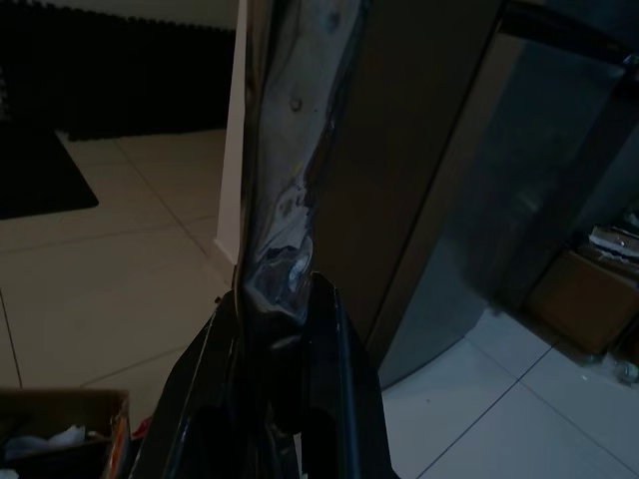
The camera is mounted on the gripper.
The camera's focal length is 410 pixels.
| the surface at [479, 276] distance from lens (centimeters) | 91.6 |
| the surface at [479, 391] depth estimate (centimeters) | 96.7 |
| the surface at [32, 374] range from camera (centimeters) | 78.2 |
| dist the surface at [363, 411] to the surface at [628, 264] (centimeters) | 131.8 |
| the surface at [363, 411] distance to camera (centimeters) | 6.2 |
